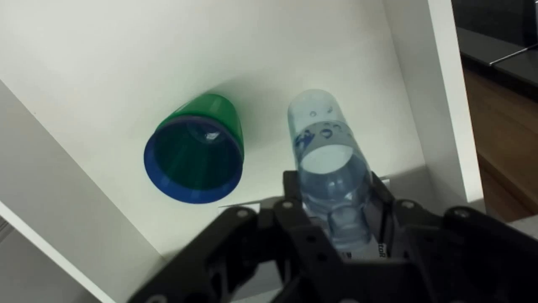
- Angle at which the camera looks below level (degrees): 60 deg
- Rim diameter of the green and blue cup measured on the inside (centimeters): 7.3 cm
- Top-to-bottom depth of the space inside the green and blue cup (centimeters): 8.3 cm
